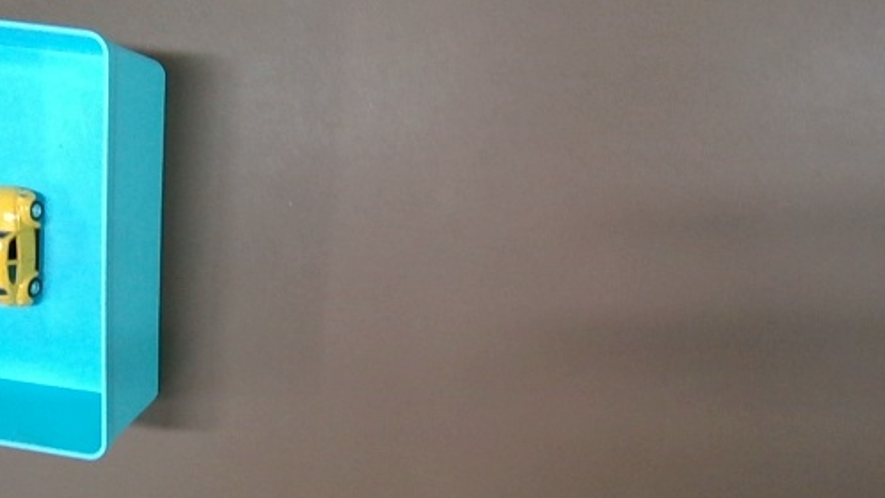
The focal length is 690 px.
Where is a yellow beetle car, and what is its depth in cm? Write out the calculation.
Position in the image: (4, 246)
Edges: (4, 305), (7, 187)
Size in the image = √((7 - 4)² + (305 - 187)²) = 118 px
Real size ≈ 10.1 cm
Depth = focal length · real size / size in the image = 690 · 10.1 / 118 = 59.1 cm
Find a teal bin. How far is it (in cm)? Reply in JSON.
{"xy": [48, 109], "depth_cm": 58.2}
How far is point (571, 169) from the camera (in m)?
0.562
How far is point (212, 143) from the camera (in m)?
0.580
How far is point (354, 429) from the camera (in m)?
0.625
